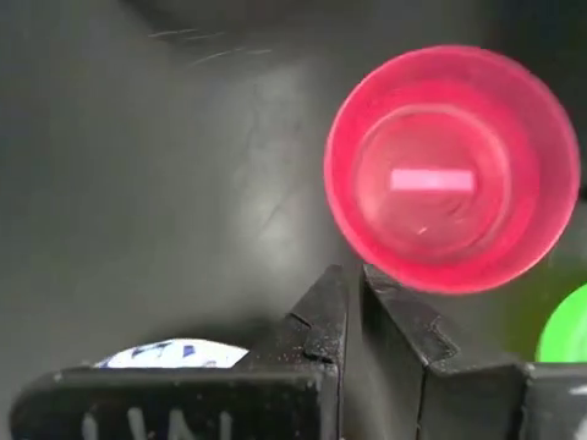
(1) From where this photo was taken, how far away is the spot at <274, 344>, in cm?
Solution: ~6.4 centimetres
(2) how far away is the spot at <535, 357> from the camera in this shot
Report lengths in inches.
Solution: ~8.3 inches
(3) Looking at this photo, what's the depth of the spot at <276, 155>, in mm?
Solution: ~240 millimetres
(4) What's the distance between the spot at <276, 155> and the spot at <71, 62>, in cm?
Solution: ~14.6 centimetres
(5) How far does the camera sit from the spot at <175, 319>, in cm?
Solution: ~23.9 centimetres
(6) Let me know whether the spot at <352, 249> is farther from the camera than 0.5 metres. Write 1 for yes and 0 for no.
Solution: 0
